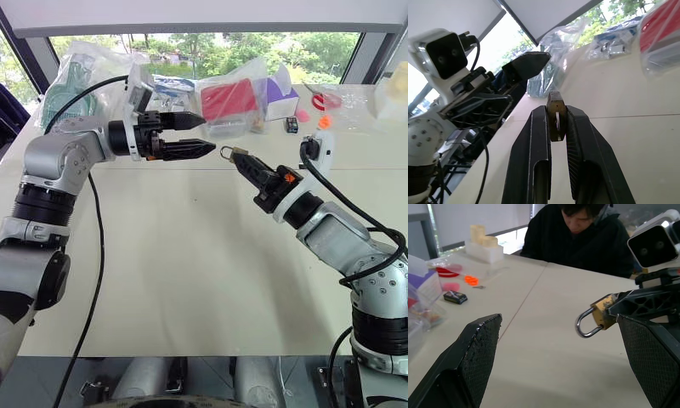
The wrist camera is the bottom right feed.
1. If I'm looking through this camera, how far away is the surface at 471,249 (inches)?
I'd say 24.7 in.
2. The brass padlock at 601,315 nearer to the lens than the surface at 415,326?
Yes
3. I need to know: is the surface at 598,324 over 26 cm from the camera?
No
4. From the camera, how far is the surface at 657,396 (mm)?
It's roughly 66 mm from the lens.
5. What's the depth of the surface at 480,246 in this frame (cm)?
It's roughly 60.5 cm from the lens.
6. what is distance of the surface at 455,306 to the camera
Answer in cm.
The depth is 37.4 cm.
